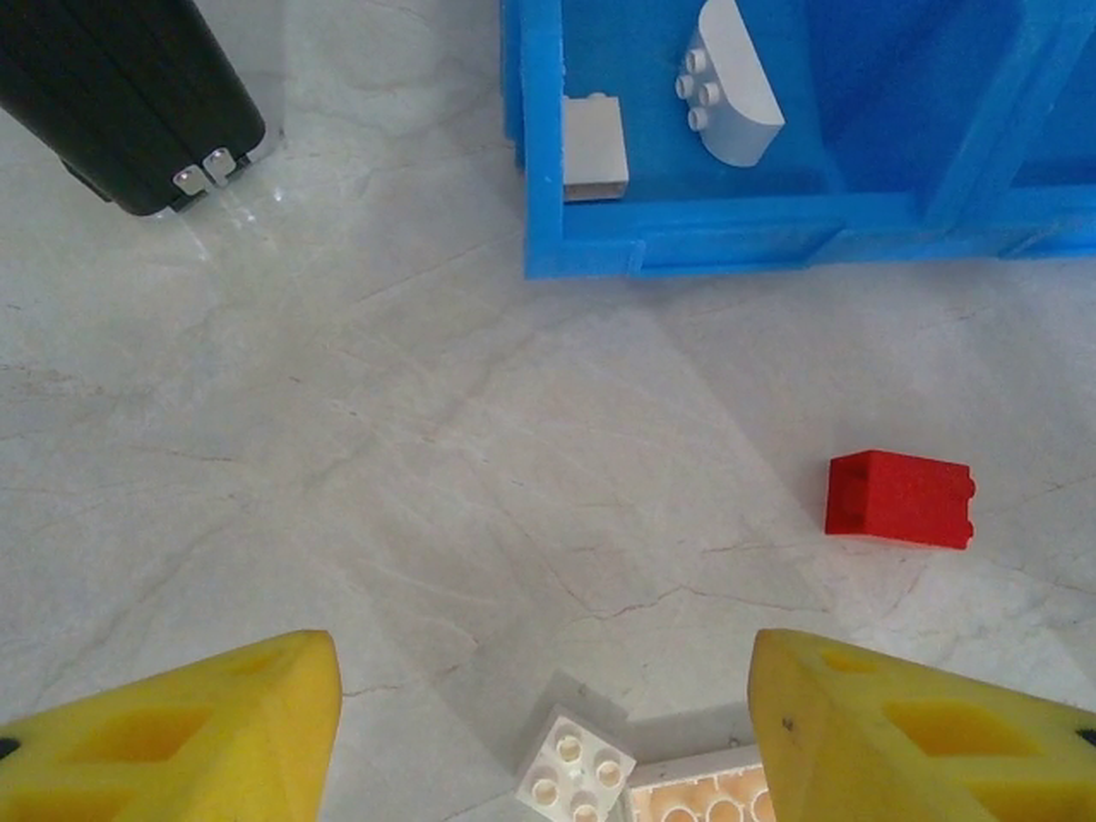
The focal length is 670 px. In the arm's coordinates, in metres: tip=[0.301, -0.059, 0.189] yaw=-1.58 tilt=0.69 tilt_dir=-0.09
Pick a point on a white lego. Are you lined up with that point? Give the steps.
White lego: pixel (576, 768)
Spot straight below the gripper: (511, 605)
Offset right in the picture: about 0.022 m
Offset up in the picture: about -0.054 m
Picture right, in the arm's axes = (cos(yaw), sin(yaw)) = (cos(-1.58), sin(-1.58)) = (-0.009, -1.000)
Picture up, in the arm's axes = (-sin(yaw), cos(yaw)) = (1.000, -0.009)
Move = offset right * picture right + offset up * picture up = 0.022 * (-0.009, -1.000) + (-0.054) * (1.000, -0.009) = (-0.054, -0.022) m
Goal = tip + move = (0.301, -0.059) + (-0.054, -0.022) = (0.247, -0.081) m
Distance to move = sqrt((-0.054)^2 + (-0.022)^2) = 0.058 m
Lined up (within 0.02 m)? 0.058 >= 0.02, so no
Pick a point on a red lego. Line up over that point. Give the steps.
Red lego: pixel (899, 499)
Spot straight below the gripper: (511, 605)
Offset right in the picture: about 0.141 m
Offset up in the picture: about 0.037 m
Picture right, in the arm's axes = (cos(yaw), sin(yaw)) = (cos(-1.58), sin(-1.58)) = (-0.009, -1.000)
Picture up, in the arm's axes = (-sin(yaw), cos(yaw)) = (1.000, -0.009)
Move = offset right * picture right + offset up * picture up = 0.141 * (-0.009, -1.000) + 0.037 * (1.000, -0.009) = (0.036, -0.141) m
Goal = tip + move = (0.301, -0.059) + (0.036, -0.141) = (0.337, -0.200) m
Distance to move = sqrt(0.036^2 + (-0.141)^2) = 0.146 m
Lined up before the move (within 0.02 m)? 0.146 >= 0.02, so no
